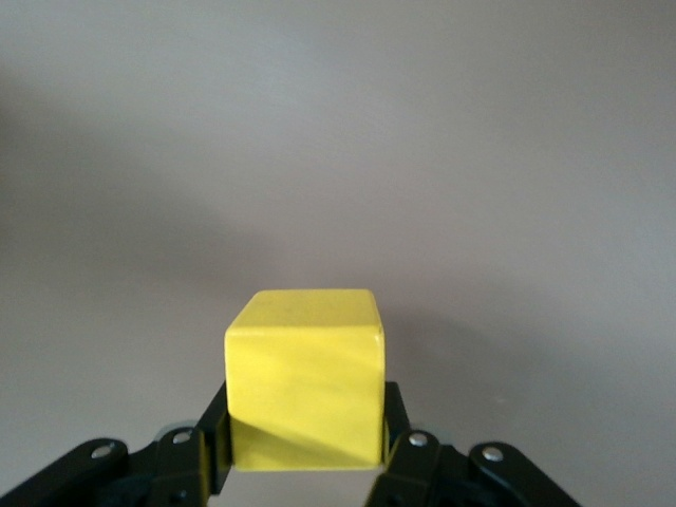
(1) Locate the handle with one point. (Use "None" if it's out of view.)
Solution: None
